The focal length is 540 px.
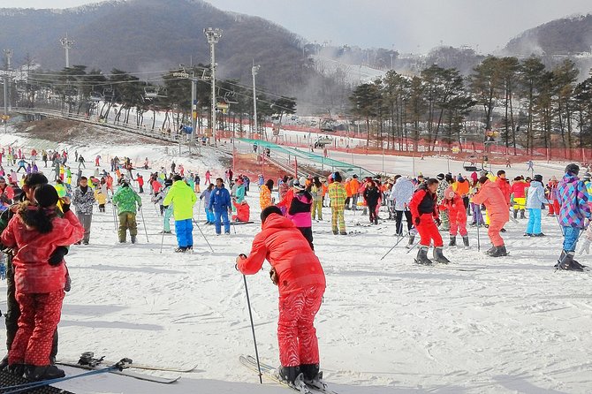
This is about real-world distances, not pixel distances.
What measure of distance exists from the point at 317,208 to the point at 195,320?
36.2 ft

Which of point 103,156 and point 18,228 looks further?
point 103,156

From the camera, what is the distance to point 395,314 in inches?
233

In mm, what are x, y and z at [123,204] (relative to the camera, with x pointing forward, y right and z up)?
(11539, -3725, -162)

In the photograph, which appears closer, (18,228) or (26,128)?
(18,228)

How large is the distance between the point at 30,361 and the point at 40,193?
1.22m

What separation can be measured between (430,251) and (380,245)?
1403 millimetres

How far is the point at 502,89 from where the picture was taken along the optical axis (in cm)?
5503

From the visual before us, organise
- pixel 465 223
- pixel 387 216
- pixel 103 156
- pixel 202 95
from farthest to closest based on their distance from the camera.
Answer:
pixel 202 95
pixel 103 156
pixel 387 216
pixel 465 223

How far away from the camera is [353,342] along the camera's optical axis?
5039 mm

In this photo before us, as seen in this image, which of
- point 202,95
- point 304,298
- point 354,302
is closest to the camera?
point 304,298

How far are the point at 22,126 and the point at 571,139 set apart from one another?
201 ft

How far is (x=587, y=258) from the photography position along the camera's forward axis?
925cm

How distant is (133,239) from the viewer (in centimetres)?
1188

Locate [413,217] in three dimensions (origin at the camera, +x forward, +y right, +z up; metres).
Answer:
(8.80, 1.94, -0.34)

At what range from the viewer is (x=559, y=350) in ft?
15.7

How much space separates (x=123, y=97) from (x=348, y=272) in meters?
61.7

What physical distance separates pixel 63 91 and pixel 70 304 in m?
72.2

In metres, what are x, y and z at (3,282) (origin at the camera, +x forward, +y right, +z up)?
(7.45, -4.06, -1.19)

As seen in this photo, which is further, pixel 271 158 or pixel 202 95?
pixel 202 95

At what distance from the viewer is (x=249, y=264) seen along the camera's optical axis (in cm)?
411

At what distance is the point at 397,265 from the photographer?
888cm

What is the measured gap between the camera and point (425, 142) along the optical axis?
60.9 meters
